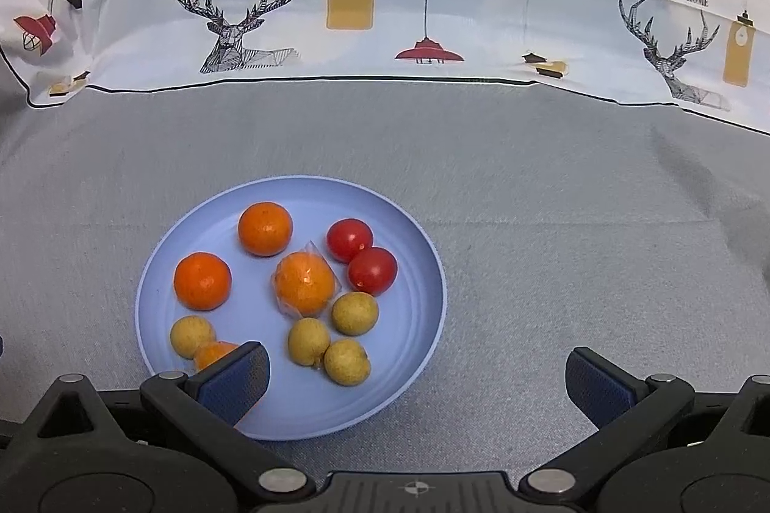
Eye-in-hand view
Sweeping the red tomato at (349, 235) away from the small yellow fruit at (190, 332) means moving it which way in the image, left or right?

Right

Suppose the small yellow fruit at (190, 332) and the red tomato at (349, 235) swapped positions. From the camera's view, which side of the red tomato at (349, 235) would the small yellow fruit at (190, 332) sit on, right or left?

Right

